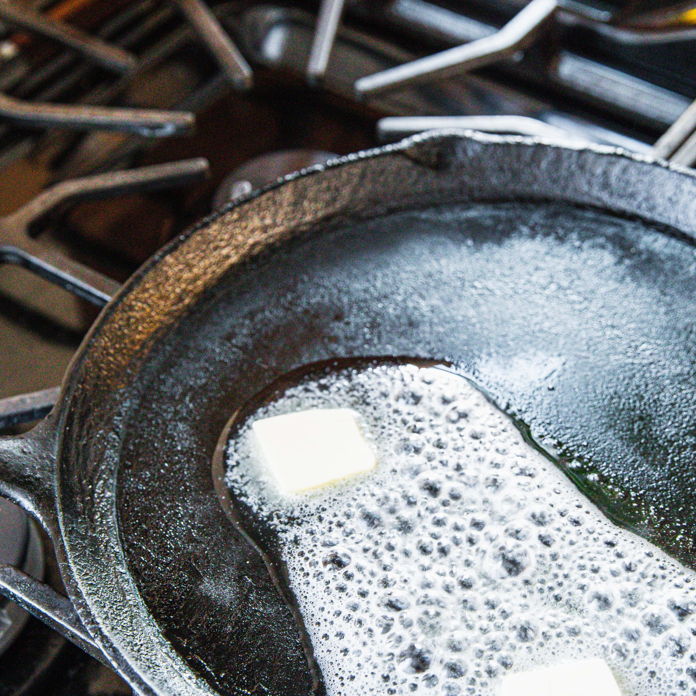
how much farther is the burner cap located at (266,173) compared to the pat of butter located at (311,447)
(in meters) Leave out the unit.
0.114
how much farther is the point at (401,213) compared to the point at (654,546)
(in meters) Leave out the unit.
0.066
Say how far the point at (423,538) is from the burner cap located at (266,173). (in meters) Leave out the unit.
0.183
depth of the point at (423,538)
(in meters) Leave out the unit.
0.382
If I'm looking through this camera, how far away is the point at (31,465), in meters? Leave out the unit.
0.373
